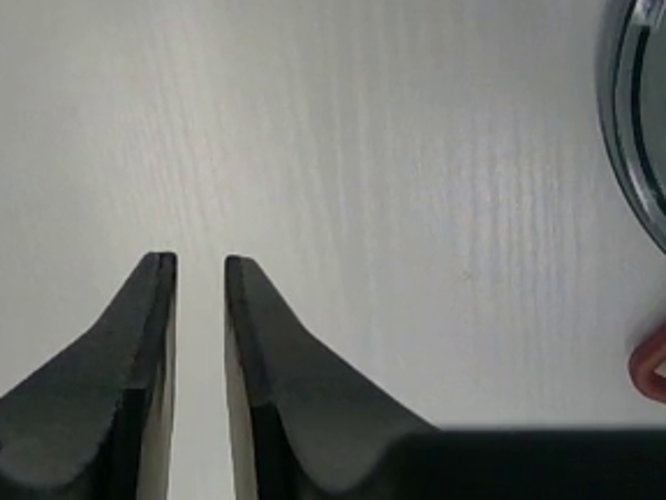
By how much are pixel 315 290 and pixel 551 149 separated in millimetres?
82

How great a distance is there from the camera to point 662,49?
0.226m

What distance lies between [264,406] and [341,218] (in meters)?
0.186

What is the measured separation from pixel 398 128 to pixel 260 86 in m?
0.041

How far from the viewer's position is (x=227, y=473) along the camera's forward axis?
0.324 meters

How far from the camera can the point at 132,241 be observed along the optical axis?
287mm

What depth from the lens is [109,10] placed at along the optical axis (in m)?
0.253

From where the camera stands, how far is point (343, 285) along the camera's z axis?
0.283 m

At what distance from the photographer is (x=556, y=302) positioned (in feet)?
0.902

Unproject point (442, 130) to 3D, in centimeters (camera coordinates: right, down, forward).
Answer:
(3.0, -3.3, 25.6)

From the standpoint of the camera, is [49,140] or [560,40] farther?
[49,140]

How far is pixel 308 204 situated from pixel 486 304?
6.0 cm

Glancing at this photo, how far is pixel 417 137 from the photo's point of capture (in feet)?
0.846

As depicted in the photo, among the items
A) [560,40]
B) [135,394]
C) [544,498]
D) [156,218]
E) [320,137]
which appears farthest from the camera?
[156,218]

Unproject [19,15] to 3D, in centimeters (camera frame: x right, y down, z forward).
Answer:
(-9.4, -7.0, 25.7)

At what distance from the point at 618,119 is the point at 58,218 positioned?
0.170 metres

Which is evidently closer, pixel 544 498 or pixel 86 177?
pixel 544 498

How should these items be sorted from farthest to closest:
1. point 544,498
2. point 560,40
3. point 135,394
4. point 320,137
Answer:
point 320,137 > point 560,40 > point 135,394 > point 544,498

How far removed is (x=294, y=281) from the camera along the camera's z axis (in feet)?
0.934

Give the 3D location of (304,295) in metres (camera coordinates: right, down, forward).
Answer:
(-0.010, 0.014, 0.286)

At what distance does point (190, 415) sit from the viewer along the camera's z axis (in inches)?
12.40

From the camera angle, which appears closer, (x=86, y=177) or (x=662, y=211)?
(x=662, y=211)

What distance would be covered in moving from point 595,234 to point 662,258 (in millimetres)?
19
